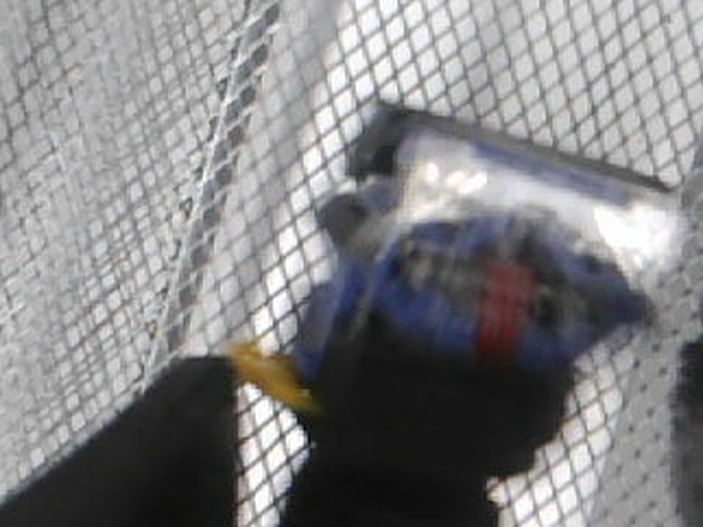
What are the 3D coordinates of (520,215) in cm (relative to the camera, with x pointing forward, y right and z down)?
(18.5, 2.9, -0.8)

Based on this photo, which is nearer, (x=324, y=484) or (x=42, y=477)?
(x=42, y=477)

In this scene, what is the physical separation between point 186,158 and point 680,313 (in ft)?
0.399

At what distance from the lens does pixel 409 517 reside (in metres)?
0.140

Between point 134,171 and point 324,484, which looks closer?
point 324,484

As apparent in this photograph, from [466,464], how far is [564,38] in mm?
126

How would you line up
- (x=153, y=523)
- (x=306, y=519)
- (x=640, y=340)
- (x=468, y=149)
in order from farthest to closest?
1. (x=640, y=340)
2. (x=468, y=149)
3. (x=306, y=519)
4. (x=153, y=523)

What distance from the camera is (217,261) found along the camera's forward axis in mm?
260

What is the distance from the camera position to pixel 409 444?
0.147 m

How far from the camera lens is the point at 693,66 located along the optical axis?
0.774 ft

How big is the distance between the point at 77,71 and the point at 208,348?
0.237 feet

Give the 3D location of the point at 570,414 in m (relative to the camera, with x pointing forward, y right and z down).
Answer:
(0.250, 0.051, 0.035)

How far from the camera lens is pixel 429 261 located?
0.530ft

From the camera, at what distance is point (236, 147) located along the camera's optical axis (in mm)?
256

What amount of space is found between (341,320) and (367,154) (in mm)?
98

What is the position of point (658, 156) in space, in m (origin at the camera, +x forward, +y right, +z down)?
(0.239, 0.070, -0.024)

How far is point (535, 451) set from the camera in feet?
0.509

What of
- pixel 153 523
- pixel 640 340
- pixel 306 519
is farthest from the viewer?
pixel 640 340

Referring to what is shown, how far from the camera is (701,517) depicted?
109 millimetres

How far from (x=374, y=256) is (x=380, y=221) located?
0.048 feet

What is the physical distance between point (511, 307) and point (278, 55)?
11.7 centimetres

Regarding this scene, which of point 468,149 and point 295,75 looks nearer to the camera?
point 468,149

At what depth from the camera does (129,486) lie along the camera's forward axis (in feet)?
0.296
